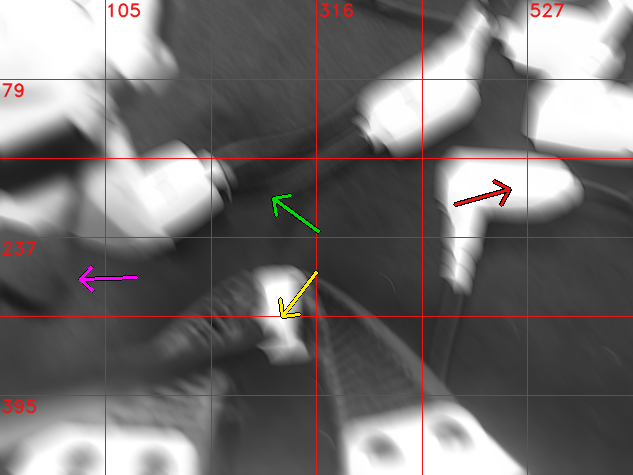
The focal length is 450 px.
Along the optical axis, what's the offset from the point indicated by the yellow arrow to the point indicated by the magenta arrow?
It's 8.7 centimetres farther away.
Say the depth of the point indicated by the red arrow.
19.3 centimetres or so.
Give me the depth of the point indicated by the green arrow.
22.3 centimetres or so.
